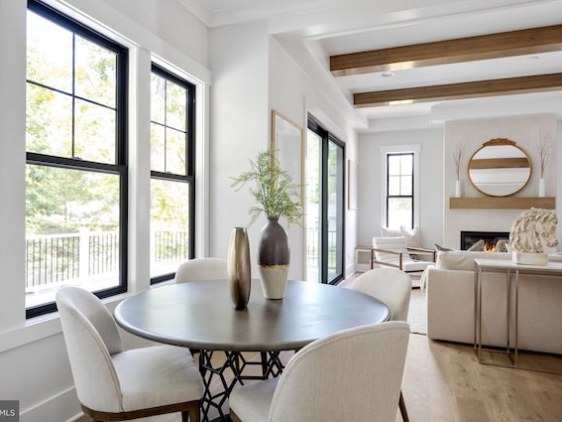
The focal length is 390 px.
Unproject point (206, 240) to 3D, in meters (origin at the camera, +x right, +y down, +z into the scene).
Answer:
(-0.65, 0.26, 3.40)

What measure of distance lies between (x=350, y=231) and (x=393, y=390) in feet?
19.7

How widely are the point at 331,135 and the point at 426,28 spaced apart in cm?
213

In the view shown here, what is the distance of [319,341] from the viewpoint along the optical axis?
1060 millimetres

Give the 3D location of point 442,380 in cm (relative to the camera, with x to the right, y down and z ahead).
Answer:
(111, 117, 275)

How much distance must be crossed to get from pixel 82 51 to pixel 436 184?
21.7 feet

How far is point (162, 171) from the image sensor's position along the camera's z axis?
300 cm

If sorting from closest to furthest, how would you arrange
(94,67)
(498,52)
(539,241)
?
(94,67) < (539,241) < (498,52)

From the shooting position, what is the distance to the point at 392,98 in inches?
233

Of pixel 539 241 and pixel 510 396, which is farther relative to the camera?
pixel 539 241

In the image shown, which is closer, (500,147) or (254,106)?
(254,106)

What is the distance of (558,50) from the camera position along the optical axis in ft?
13.1

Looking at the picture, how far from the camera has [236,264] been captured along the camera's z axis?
1.70 metres

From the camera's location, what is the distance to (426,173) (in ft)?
24.8

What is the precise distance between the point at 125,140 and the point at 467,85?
16.2 feet

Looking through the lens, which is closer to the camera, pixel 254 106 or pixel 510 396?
pixel 510 396

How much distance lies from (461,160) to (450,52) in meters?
3.03

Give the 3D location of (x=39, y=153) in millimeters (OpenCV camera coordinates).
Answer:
(-1265, -301, 2020)

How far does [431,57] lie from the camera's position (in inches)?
166

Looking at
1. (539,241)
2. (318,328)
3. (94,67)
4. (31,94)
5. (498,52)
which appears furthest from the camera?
(498,52)

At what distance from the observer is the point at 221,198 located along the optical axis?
341 centimetres

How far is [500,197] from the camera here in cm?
650

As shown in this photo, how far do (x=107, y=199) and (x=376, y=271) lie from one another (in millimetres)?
1733
